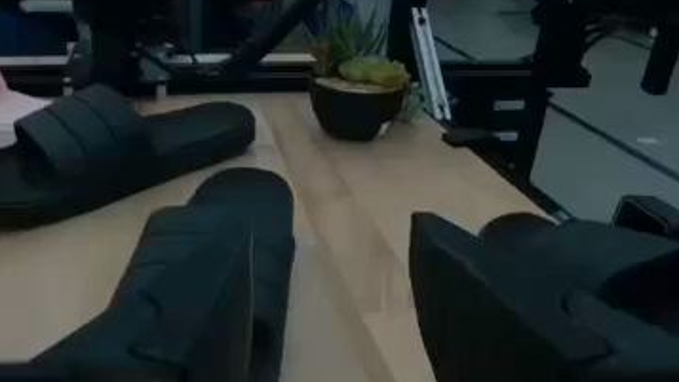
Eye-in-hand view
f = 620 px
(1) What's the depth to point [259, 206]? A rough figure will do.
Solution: Approximately 43 centimetres.
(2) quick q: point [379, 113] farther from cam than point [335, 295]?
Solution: yes
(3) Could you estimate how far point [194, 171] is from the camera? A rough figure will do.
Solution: Depth: 55 centimetres.
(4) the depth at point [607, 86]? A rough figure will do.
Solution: Its depth is about 387 centimetres.
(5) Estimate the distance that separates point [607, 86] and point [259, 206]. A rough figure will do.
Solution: Around 388 centimetres.
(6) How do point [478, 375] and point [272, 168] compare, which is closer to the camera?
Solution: Point [478, 375] is nearer the lens.
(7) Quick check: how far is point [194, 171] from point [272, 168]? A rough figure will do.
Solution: Somewhere around 7 centimetres.
